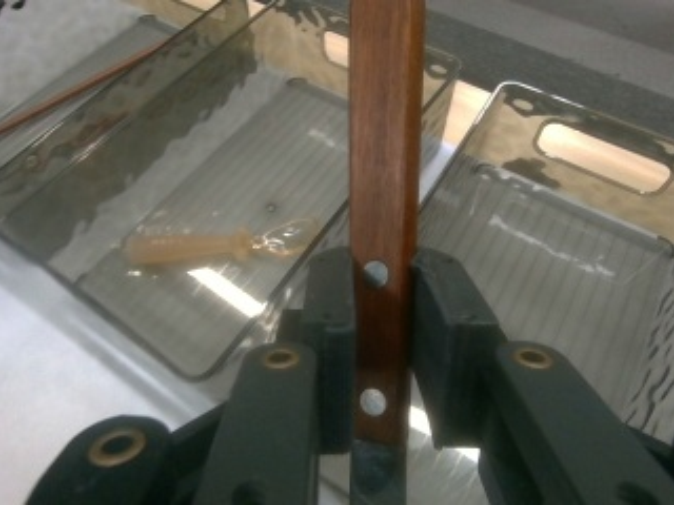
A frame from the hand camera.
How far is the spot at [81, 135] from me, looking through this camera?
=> Approximately 299 mm.
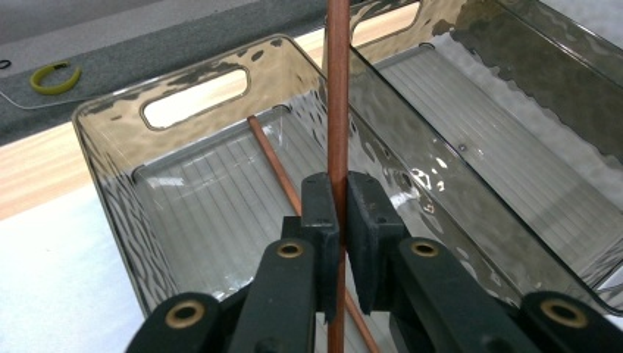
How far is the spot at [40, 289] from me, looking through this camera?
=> Approximately 212 mm.
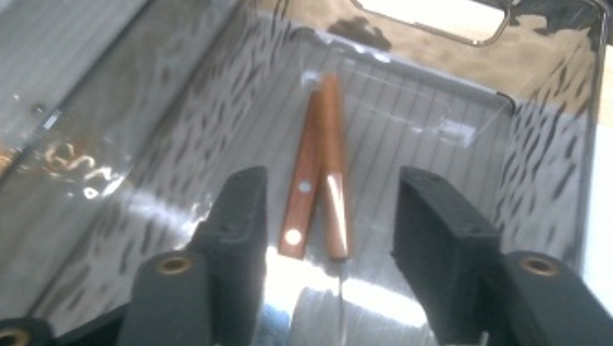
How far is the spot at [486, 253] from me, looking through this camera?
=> Approximately 72 mm.
